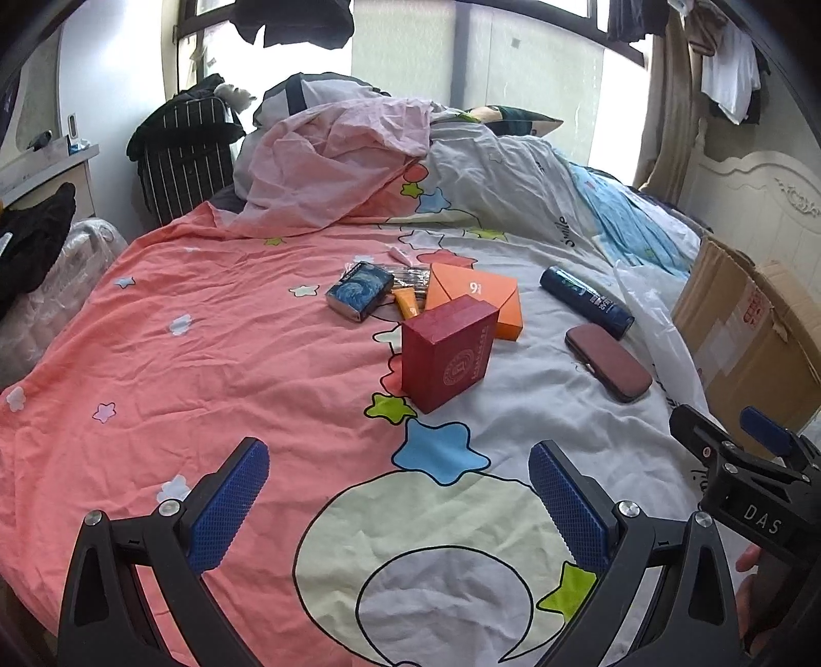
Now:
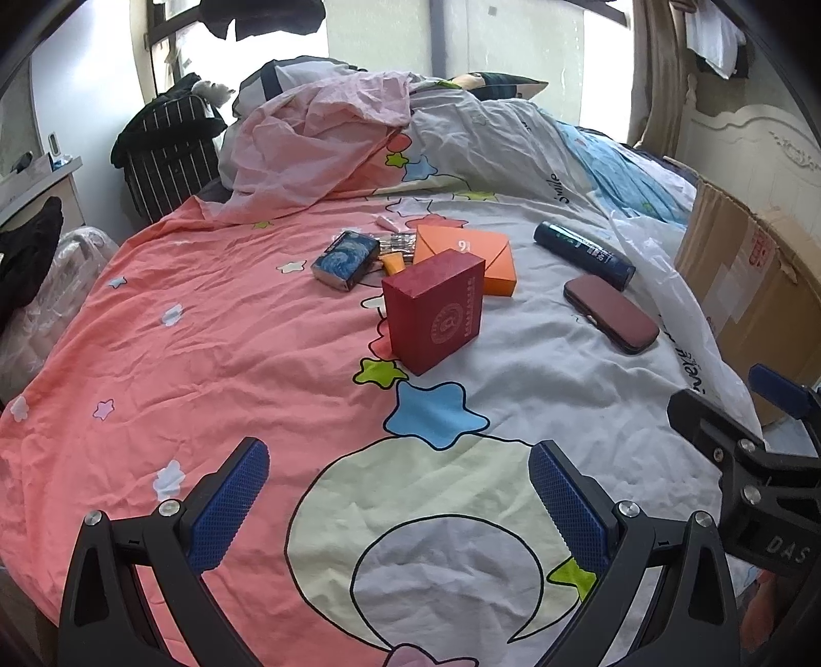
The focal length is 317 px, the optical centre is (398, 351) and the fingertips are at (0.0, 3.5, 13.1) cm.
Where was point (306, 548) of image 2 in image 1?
[314, 571]
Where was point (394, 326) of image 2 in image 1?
[408, 366]
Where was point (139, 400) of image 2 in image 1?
[143, 409]
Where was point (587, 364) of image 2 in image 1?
[583, 412]
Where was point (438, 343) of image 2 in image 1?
[448, 385]
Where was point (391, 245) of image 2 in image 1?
[404, 279]
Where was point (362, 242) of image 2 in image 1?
[376, 275]
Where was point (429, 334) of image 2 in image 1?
[441, 377]
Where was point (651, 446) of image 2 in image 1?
[638, 490]
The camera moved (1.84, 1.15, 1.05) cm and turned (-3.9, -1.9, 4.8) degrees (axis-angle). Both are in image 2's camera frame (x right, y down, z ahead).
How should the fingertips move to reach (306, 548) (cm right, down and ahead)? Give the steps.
Same point in image 1: (314, 571)
Lens distortion: too large to triangulate
Depth ≈ 15.0 cm
Right of the camera ≈ -5.3 cm
Down from the camera ≈ 11.3 cm
Offset = (right, down, depth) − fingertips = (-5.3, 11.3, 15.0) − (0.0, 3.5, 13.1) = (-5.3, 7.8, 1.9) cm
Between the fingers? no
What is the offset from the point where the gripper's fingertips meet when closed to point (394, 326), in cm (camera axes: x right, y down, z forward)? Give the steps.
Same point in image 1: (408, 366)
Lens distortion: small
Corrected for the turn = (408, 366) rotated by (3.9, 1.9, -4.8) degrees = (419, 343)
Shift in x = 419 − 394 = 25 px
Pixels from centre = 419 − 398 = 21 px
Depth = (focal length × move right − pixels from centre × move ahead) ÷ shift = (317 × 1.84 − 21 × 1.05) ÷ 25 = (583.28 − 22.05) ÷ 25 = 561.23 ÷ 25 = 22.4 cm
Right of the camera = (x − centre x) × depth ÷ focal length = (394 − 398) × 22.4 ÷ 317 = -0.3 cm
Down from the camera = (y − centre y) × depth ÷ focal length = (326 − 351) × 22.4 ÷ 317 = -1.8 cm
Offset = (right, down, depth) − fingertips = (-0.3, -1.8, 22.4) − (0.0, 3.5, 13.1) = (-0.3, -5.3, 9.3) cm
Between the fingers? no
